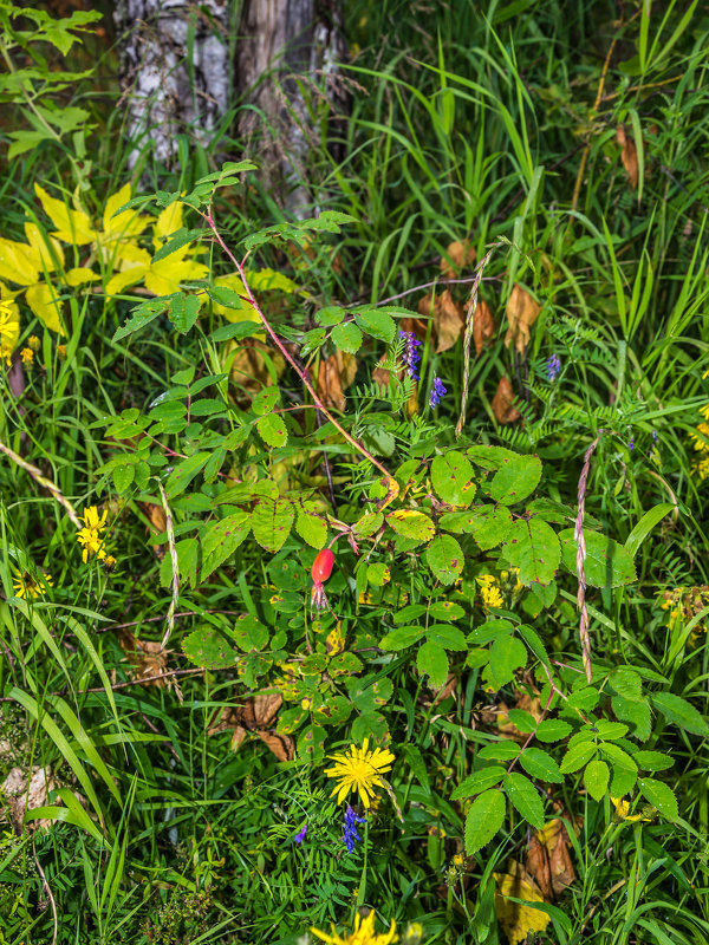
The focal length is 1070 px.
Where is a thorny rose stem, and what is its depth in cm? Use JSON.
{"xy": [287, 353], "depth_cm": 47.1}
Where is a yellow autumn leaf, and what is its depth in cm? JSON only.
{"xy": [66, 220], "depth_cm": 60.9}
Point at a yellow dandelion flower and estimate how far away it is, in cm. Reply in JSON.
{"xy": [359, 771], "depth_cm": 43.6}
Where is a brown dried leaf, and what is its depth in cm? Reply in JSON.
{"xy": [551, 859], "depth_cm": 46.9}
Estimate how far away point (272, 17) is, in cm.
77.2
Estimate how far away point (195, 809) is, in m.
0.482
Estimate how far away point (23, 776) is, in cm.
47.1
